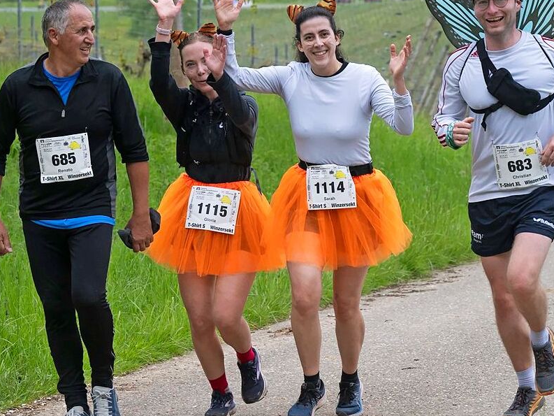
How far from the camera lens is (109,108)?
10.4 m

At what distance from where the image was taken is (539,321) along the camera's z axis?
1047 cm

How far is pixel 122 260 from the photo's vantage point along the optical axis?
16.8m

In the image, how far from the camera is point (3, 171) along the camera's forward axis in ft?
35.2

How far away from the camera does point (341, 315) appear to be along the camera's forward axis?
36.1 feet

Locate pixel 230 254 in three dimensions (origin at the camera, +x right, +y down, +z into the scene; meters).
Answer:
(-0.23, 0.23, 10.88)

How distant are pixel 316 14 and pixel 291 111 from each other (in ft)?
1.66

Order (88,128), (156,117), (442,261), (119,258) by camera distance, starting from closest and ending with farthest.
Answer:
(88,128)
(119,258)
(442,261)
(156,117)

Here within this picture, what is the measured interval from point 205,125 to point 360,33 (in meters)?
53.6

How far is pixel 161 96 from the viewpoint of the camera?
429 inches

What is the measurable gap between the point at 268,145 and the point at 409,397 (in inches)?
584

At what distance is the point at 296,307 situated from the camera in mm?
10656

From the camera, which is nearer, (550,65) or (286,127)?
(550,65)

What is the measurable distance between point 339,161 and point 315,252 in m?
0.47

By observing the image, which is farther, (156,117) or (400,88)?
(156,117)

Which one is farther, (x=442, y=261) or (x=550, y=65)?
(x=442, y=261)

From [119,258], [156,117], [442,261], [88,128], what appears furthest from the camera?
[156,117]

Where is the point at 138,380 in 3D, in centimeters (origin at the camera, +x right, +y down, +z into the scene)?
(-79, 99, 1273)

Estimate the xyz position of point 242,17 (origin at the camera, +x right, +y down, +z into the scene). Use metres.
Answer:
(-0.99, -5.40, 63.13)

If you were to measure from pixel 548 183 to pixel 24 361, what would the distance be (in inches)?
137

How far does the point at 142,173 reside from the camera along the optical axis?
10.6 metres

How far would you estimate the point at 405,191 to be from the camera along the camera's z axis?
78.0 ft

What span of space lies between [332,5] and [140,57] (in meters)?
23.3
